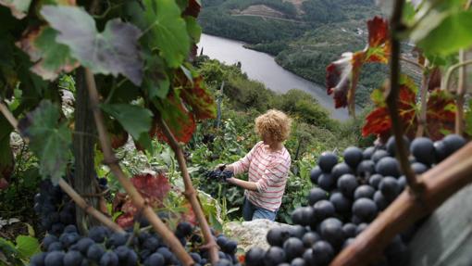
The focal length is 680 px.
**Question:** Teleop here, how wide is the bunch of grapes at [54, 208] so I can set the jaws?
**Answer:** 0.3 ft

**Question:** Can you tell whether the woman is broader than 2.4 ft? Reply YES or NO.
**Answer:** NO

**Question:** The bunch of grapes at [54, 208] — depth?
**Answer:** 6.1 ft

